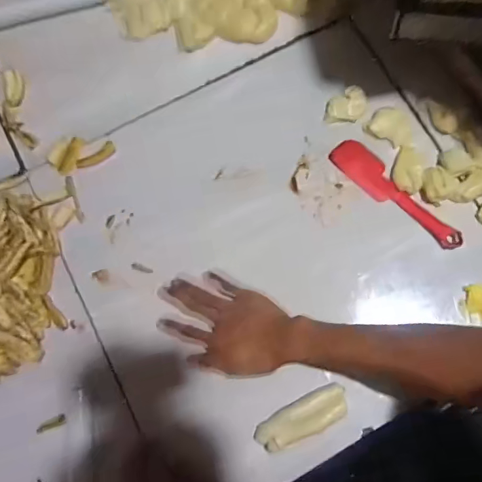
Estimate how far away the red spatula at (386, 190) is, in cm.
53.6
